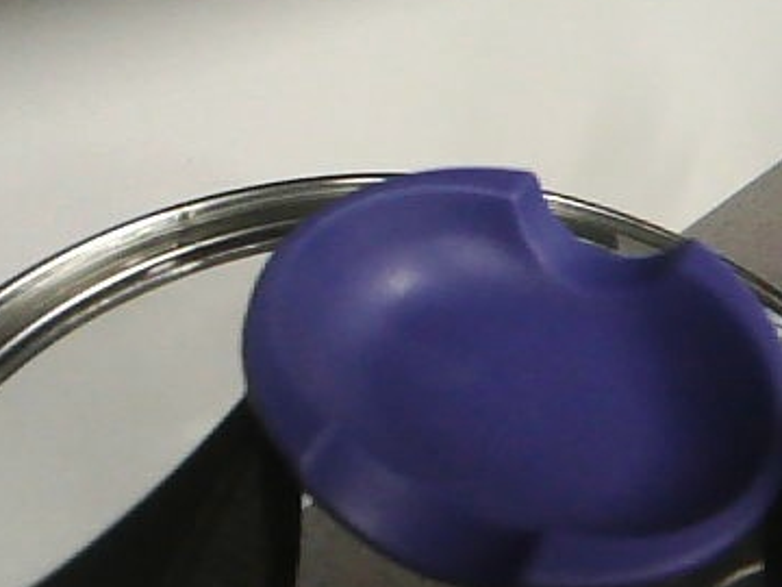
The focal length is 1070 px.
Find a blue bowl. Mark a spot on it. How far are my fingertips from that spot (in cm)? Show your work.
Where the fingertips would meet: pixel (540, 472), depth ≈ 11.6 cm
Blue bowl: pixel (522, 405), depth ≈ 11.4 cm
Ahead = object depth − fingertip depth = 11.4 − 11.6 = -0.2 cm
Right of the fingertips ≈ -0.2 cm
Down from the fingertips ≈ -0.8 cm
Distance = √(ahead² + right² + down²) = √((-0.2)² + (-0.2)² + (-0.8)²) = 0.8 cm
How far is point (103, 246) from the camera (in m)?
0.17
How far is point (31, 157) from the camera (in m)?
0.33
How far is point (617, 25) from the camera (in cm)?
57.2
